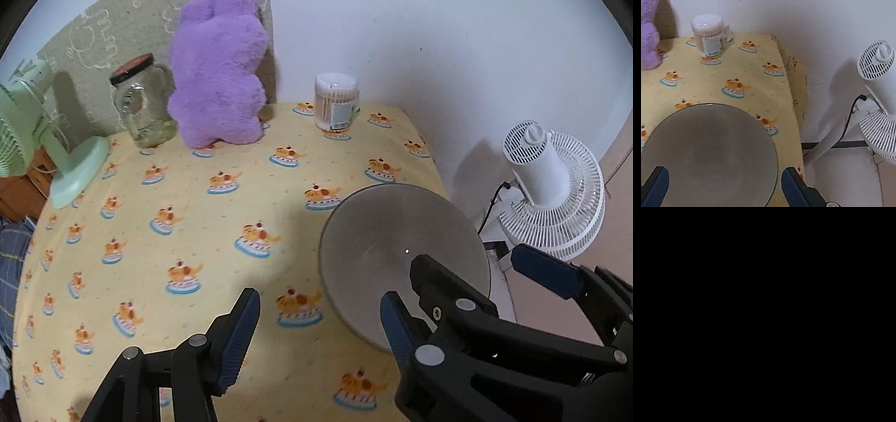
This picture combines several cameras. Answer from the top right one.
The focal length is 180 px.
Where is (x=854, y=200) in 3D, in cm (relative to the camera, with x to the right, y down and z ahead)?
(53.8, 53.4, 87.8)

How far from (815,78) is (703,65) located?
0.346 meters

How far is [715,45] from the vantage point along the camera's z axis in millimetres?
306

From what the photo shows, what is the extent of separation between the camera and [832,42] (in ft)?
1.441

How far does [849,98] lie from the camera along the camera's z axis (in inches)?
24.61

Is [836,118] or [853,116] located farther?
[836,118]

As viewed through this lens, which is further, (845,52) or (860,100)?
(845,52)

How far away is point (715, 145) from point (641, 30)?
0.244m

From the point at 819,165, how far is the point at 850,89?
55.6 cm

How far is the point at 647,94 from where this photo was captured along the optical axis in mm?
258

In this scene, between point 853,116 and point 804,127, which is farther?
point 804,127

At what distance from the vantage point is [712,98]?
269 mm

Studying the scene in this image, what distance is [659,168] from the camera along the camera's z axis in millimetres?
91

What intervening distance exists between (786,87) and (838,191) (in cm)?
87.7

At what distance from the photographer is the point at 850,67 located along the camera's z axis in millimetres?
509

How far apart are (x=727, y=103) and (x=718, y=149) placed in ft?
0.335

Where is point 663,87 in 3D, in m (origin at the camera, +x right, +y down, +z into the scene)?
(-0.174, -0.030, 0.271)

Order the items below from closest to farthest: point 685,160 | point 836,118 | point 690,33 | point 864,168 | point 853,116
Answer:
point 685,160 → point 690,33 → point 853,116 → point 836,118 → point 864,168

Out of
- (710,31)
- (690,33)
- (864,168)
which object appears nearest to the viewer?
(710,31)

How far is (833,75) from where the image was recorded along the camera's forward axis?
53.2 cm

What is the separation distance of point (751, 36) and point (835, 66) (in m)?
0.268

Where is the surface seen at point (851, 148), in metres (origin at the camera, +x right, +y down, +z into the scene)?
(0.553, 0.266, 1.075)

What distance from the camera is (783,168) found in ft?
0.726
